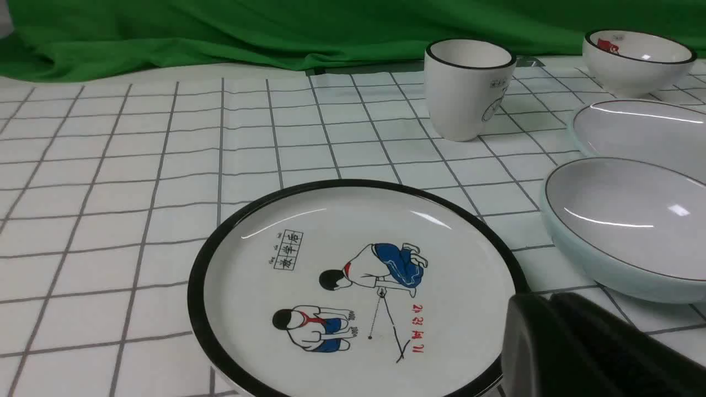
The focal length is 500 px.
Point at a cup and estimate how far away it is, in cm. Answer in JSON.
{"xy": [469, 101], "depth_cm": 43.1}
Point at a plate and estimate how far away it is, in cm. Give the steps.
Location: (356, 280)
Endpoints: (188, 288), (527, 288)
Size in pixels = 527 - 188 = 339 px
Real size ≈ 19.2 cm
Depth = focal length × real size / size in pixels = 500 × 19.2 / 339 = 28.3 cm
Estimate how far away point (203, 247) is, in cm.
30.6
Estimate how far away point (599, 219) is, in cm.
38.2
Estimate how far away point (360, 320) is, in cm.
28.2
